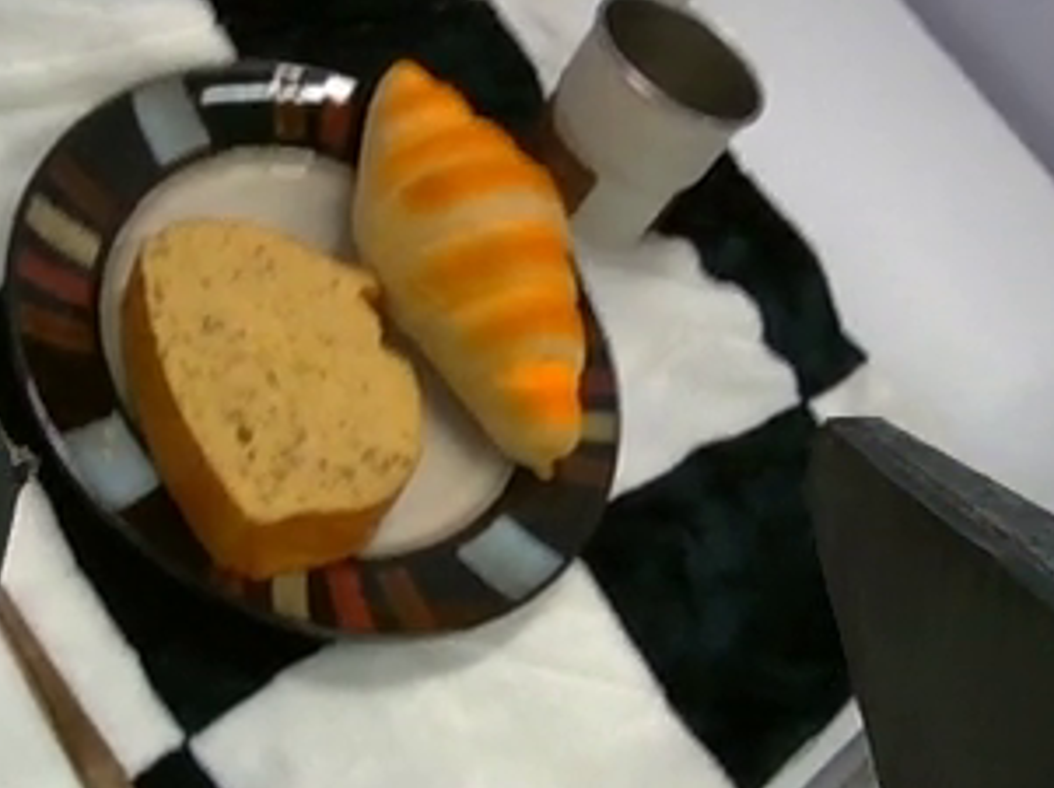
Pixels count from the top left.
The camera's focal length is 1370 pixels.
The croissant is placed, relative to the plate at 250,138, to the right in this shot.
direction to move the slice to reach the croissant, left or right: right
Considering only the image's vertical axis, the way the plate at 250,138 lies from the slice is up.
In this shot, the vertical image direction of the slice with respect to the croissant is down.
